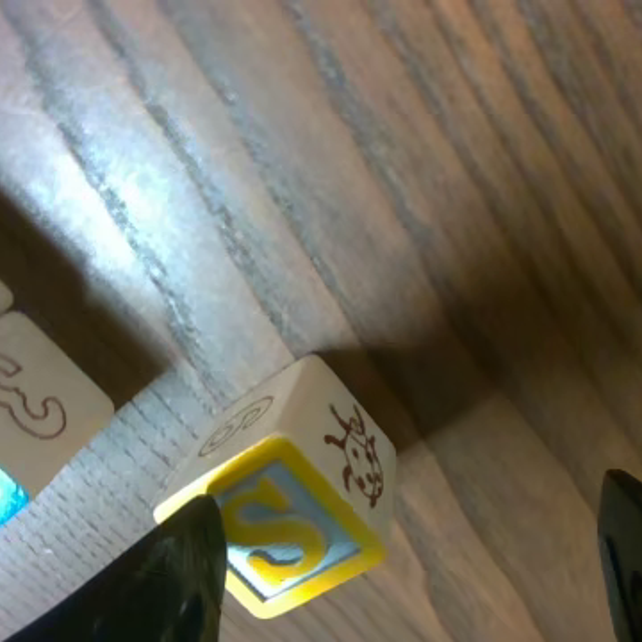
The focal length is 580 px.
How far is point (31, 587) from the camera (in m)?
0.145
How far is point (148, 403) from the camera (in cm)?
12.4
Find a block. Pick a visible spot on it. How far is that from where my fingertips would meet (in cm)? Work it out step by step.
Where the fingertips would meet: at (389, 530), depth ~ 9.5 cm
Block: at (291, 462), depth ~ 9.5 cm
Forward = object depth - fingertip depth = 9.5 - 9.5 = 0.0 cm
Right of the fingertips ~ -1.6 cm
Down from the fingertips ~ -1.1 cm
Straight-line distance = sqrt(forward**2 + right**2 + down**2) = sqrt(0.0**2 + (-1.6)**2 + (-1.1)**2) = 1.9 cm
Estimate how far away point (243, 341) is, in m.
0.118
